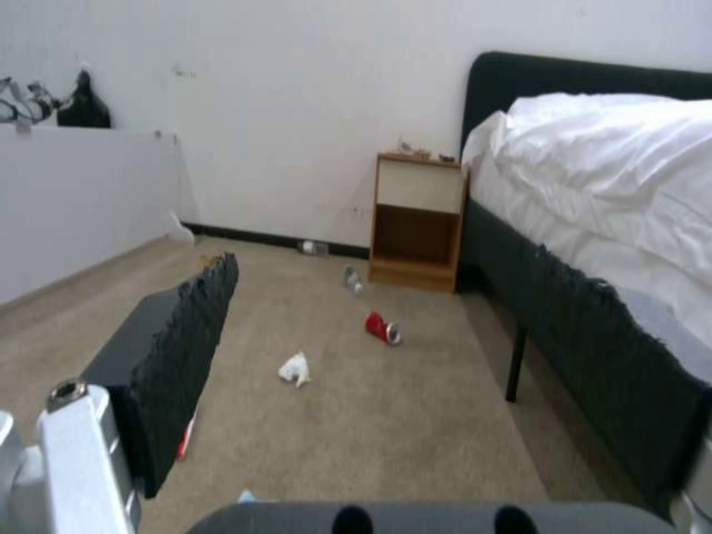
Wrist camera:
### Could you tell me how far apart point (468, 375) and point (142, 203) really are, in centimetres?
Just about 153.9 cm.

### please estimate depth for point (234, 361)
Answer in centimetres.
Close to 99.3 cm.

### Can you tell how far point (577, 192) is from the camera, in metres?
Estimated at 0.682 m.

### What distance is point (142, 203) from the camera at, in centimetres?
About 167.1 cm from the camera.

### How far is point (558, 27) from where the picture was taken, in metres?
Roughly 1.668 m from the viewpoint.

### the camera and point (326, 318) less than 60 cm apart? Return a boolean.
False

